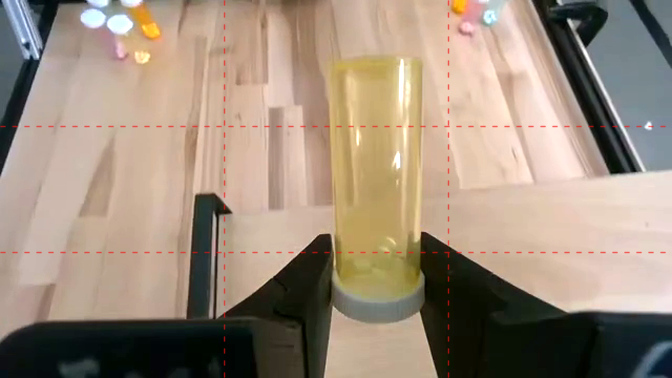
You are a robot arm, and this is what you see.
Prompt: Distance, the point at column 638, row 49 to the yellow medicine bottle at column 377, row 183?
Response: ~220.4 cm

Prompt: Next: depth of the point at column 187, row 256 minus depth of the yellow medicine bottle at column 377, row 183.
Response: It's 27.2 cm farther away.

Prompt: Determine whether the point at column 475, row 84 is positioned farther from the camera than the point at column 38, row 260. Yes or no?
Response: yes

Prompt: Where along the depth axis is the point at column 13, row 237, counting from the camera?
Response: It's roughly 36.7 cm from the lens.

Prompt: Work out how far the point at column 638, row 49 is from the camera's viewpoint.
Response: Depth: 163.1 cm.

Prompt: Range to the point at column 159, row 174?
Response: 39.9 cm or so.

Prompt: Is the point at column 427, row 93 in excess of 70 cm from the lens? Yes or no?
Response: no

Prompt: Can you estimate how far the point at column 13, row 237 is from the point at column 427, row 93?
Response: It's about 51.1 cm.

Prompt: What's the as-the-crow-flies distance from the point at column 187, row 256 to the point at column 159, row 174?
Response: Close to 10.9 cm.

